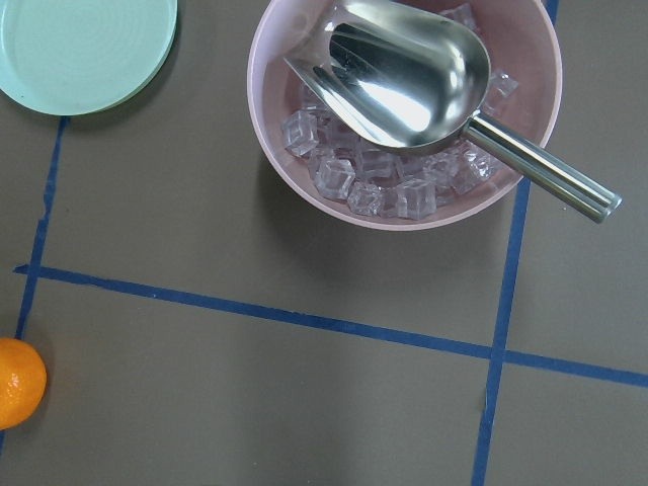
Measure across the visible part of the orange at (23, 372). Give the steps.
True span ≈ 6.2 cm
Opposite edges: (23, 342), (23, 420)
Span in the image = 420 - 342 = 78 px
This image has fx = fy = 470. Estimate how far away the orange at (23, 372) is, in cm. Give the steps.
Distance from the camera = focal length · true span / span in the image = 470 · 6.2 / 78 = 37.4 cm
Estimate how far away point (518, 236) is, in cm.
38.1
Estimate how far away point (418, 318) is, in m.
0.383
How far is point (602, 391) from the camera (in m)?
0.368
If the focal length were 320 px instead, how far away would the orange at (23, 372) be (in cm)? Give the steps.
Distance from the camera = focal length · true span / span in the image = 320 · 6.2 / 78 = 25.4 cm
